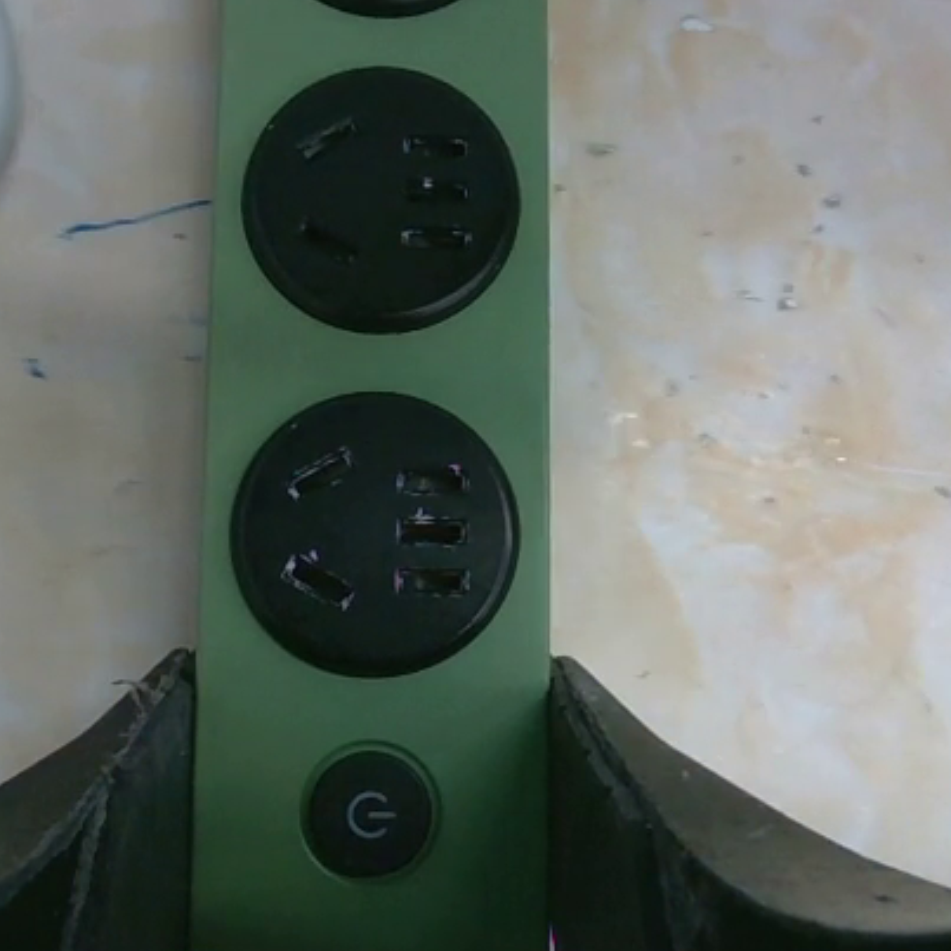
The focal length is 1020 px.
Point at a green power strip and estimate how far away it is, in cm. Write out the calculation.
Location: (369, 763)
Edge pixels: (207, 522), (549, 524)
Size in pixels = √((549 − 207)² + (524 − 522)²) = 342 px
Actual size ≈ 4.4 cm
Distance = focal length × actual size ÷ size in pixels = 1020 × 4.4 ÷ 342 = 13.1 cm
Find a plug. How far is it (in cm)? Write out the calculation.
Location: (383, 175)
Edge pixels: (285, 106), (475, 296)
Size in pixels = √((475 − 285)² + (296 − 106)²) = 269 px
Actual size ≈ 3.5 cm
Distance = focal length × actual size ÷ size in pixels = 1020 × 3.5 ÷ 269 = 13.3 cm
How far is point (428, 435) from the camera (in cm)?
12.9
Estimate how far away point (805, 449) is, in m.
0.173
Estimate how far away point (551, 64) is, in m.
0.174
